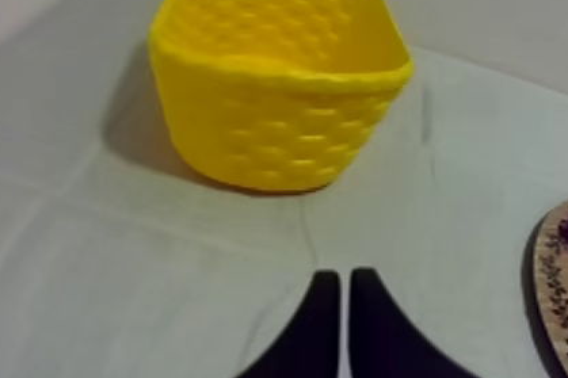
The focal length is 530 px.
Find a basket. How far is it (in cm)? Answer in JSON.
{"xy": [292, 45], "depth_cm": 53.9}
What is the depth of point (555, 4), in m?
0.611
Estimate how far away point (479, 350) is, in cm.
33.8
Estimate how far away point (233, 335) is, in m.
0.306
